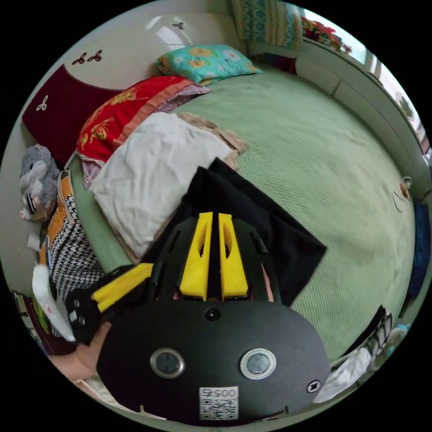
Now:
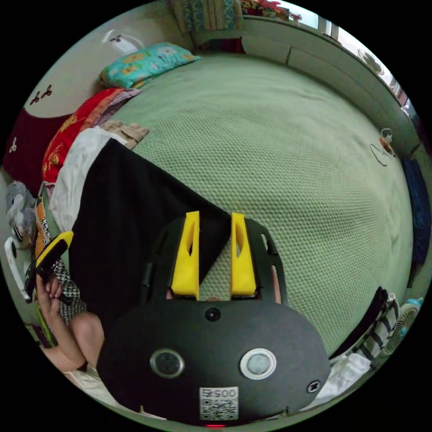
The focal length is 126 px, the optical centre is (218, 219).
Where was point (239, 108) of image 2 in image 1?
[321, 152]
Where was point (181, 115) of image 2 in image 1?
[276, 141]
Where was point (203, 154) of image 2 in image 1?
[304, 191]
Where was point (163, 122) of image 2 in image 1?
[259, 141]
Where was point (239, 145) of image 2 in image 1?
[325, 190]
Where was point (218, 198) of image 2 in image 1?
[315, 230]
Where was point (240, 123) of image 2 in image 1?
[324, 170]
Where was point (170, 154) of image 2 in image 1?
[277, 180]
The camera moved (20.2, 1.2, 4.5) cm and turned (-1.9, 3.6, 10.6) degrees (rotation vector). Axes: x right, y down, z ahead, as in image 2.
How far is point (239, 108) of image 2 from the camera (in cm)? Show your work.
Match in image 1: (321, 152)
Lens distortion: too large to triangulate
Depth ~ 24.4 cm
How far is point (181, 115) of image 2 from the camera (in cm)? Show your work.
Match in image 1: (276, 141)
Lens distortion: too large to triangulate
Depth ~ 25.9 cm
